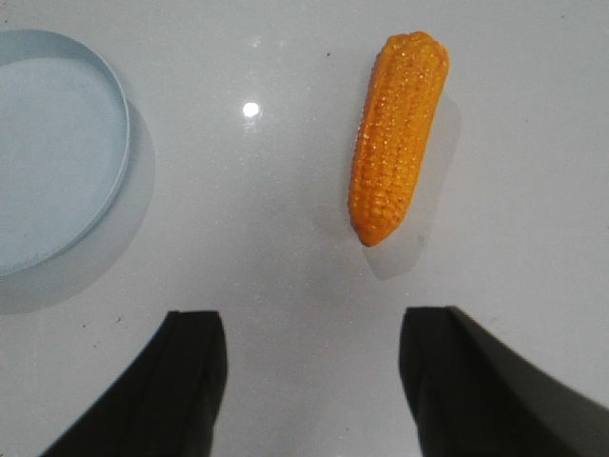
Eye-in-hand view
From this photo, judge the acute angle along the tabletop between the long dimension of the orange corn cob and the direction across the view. 72°
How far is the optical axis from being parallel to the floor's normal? 17°
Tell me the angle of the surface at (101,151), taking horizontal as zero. 0°
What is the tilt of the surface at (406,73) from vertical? 83°
